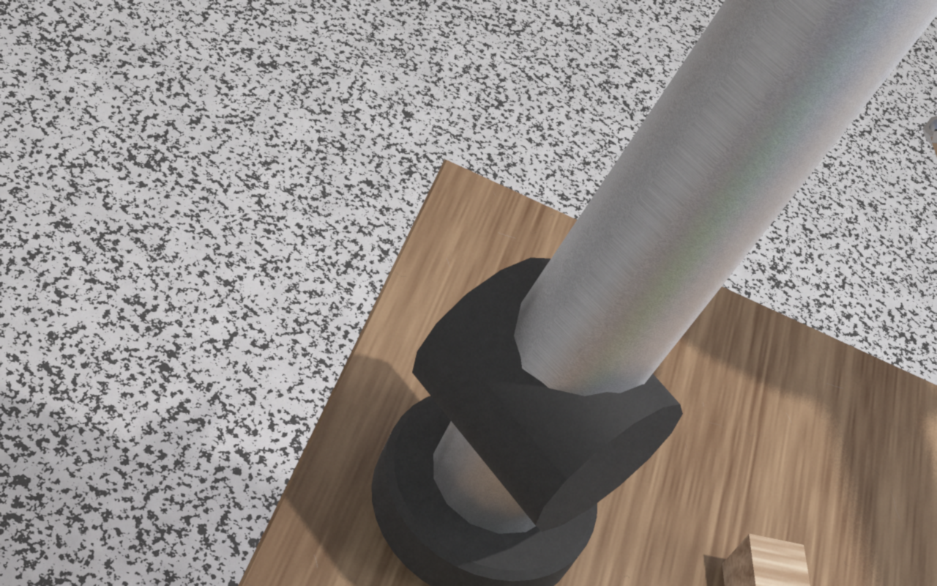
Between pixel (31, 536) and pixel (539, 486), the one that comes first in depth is pixel (539, 486).
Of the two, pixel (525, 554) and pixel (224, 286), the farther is pixel (224, 286).
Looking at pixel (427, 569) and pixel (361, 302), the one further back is pixel (361, 302).
